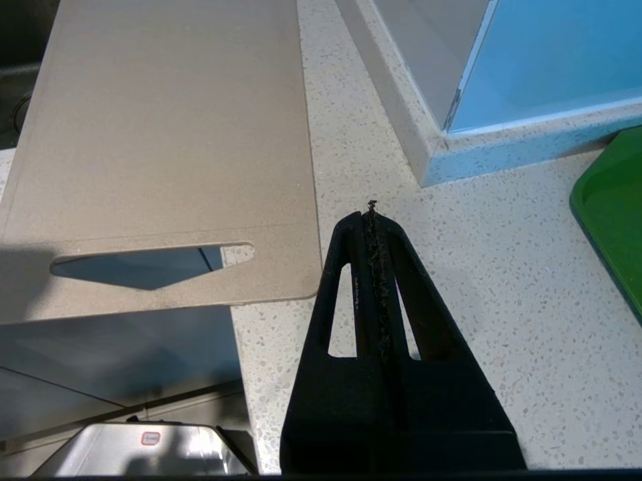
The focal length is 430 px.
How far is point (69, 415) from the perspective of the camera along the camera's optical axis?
3.087 feet

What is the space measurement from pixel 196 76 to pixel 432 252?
28.0 centimetres

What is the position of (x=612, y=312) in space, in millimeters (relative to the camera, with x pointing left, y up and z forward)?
(-217, -54, 315)

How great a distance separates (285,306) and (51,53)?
1.183ft

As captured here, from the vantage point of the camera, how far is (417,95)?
1.140ft

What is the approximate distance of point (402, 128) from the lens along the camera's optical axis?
0.367 metres

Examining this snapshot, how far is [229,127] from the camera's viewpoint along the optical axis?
391 mm

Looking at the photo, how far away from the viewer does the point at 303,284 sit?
1.051 ft

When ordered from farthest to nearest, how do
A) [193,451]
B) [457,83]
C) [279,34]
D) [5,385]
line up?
[193,451] > [5,385] > [279,34] > [457,83]

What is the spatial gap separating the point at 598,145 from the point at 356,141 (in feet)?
0.706

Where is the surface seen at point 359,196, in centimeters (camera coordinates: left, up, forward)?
(-3.2, 3.6, 36.0)

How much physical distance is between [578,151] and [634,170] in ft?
0.155

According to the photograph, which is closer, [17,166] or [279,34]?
[17,166]

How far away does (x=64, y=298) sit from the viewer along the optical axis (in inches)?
12.36

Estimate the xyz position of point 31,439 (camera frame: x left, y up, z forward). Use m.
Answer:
(0.729, -0.502, 1.086)

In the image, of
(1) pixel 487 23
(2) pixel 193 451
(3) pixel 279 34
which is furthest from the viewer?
(2) pixel 193 451

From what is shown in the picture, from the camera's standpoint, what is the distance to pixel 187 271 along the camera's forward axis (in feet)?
1.125

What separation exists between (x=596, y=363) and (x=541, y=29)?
0.227 metres

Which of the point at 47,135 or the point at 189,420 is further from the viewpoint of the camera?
the point at 189,420

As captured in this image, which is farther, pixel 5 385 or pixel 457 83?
pixel 5 385

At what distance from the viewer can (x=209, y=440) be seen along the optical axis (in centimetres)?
83.3

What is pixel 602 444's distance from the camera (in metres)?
0.273

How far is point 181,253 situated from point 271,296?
8.1 cm
